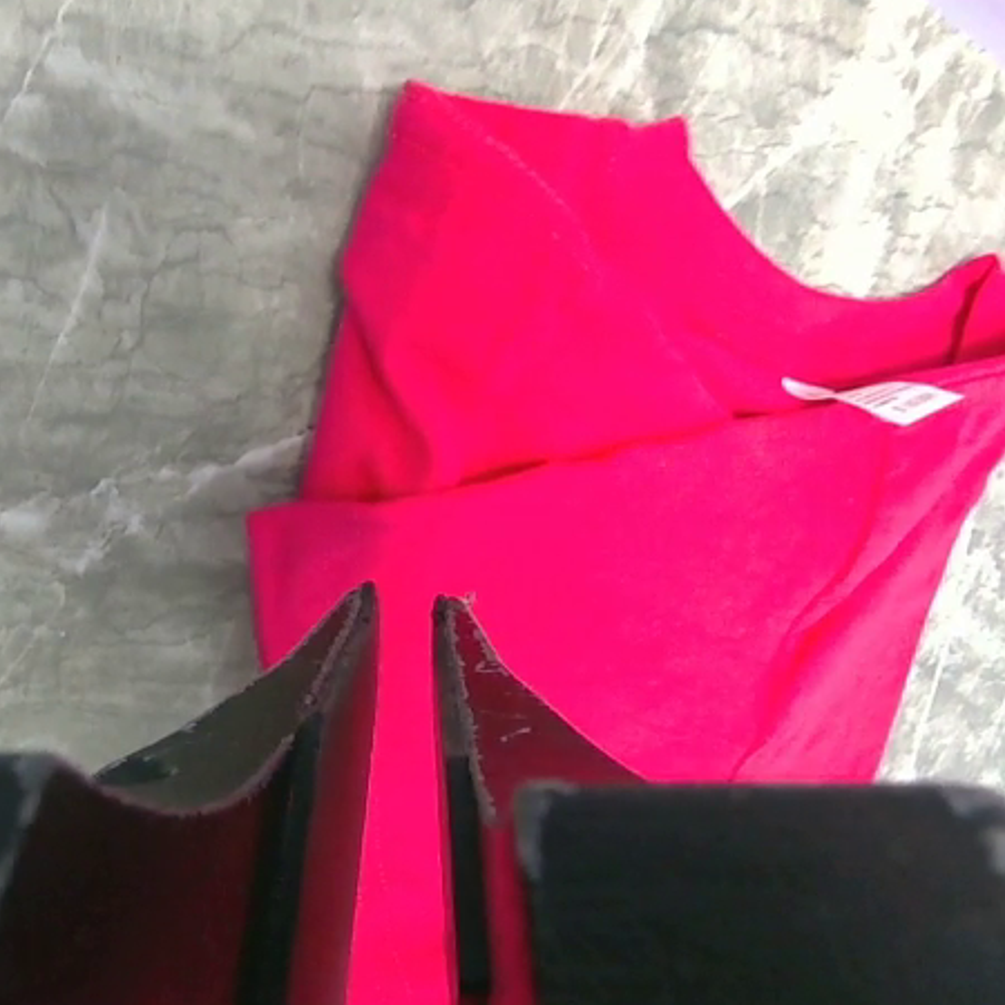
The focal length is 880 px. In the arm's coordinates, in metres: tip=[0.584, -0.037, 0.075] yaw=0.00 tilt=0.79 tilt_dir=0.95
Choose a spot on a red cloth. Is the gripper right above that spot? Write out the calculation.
Red cloth: pixel (563, 441)
Where the gripper would land: (306, 542)
Gap right in the picture ≈ 0.063 m
Gap up in the picture ≈ 0.017 m
Picture right, in the arm's axes = (cos(yaw), sin(yaw)) = (cos(0.00), sin(0.00)) = (1.000, 0.000)
Picture up, in the arm's axes = (-sin(yaw), cos(yaw)) = (0.000, 1.000)
Move = gap right × picture right + gap up × picture up = 0.063 × (1.000, 0.000) + 0.017 × (0.000, 1.000) = (0.063, 0.017) m
Target = tip + move = (0.584, -0.037) + (0.063, 0.017) = (0.647, -0.020) m
Distance to move = √(0.063² + 0.017²) = 0.065 m
Lined up (within 0.02 m)? 0.065 ≥ 0.02, so no
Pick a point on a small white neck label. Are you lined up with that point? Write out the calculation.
Small white neck label: pixel (901, 403)
Where the gripper would land: (306, 542)
Gap right in the picture ≈ 0.161 m
Gap up in the picture ≈ 0.023 m
Picture right, in the arm's axes = (cos(yaw), sin(yaw)) = (cos(0.00), sin(0.00)) = (1.000, 0.000)
Picture up, in the arm's axes = (-sin(yaw), cos(yaw)) = (0.000, 1.000)
Move = gap right × picture right + gap up × picture up = 0.161 × (1.000, 0.000) + 0.023 × (0.000, 1.000) = (0.161, 0.023) m
Target = tip + move = (0.584, -0.037) + (0.161, 0.023) = (0.745, -0.014) m
Distance to move = √(0.161² + 0.023²) = 0.163 m
Lined up (within 0.02 m)? 0.163 ≥ 0.02, so no
